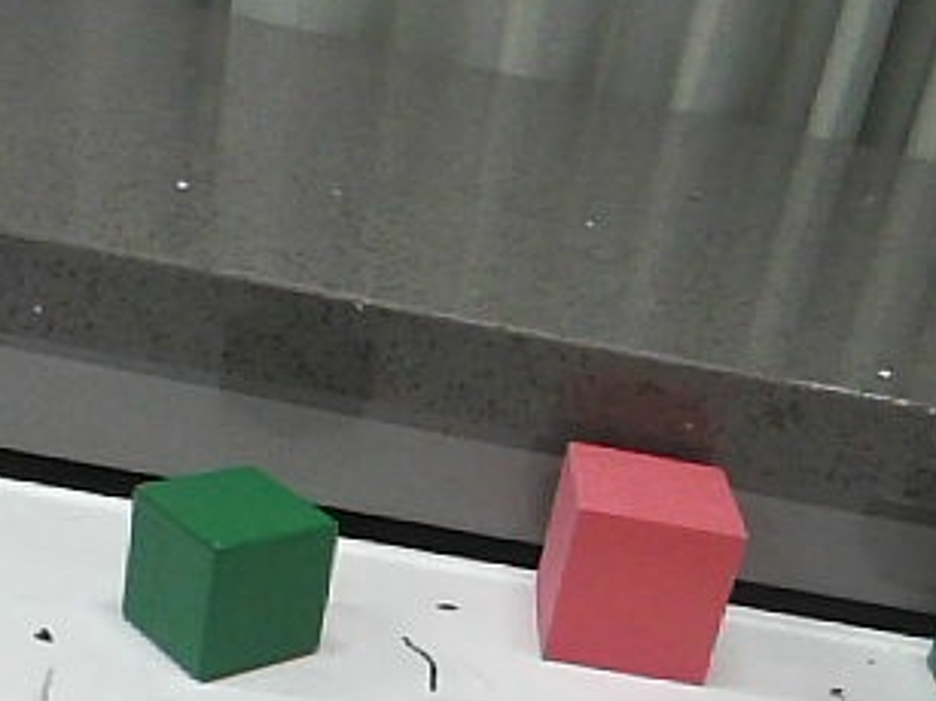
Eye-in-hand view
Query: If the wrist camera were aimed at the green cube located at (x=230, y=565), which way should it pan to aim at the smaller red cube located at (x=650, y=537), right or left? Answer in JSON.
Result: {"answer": "right"}
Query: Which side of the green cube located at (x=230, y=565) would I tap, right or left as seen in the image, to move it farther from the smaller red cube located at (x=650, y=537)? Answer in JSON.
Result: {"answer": "right"}
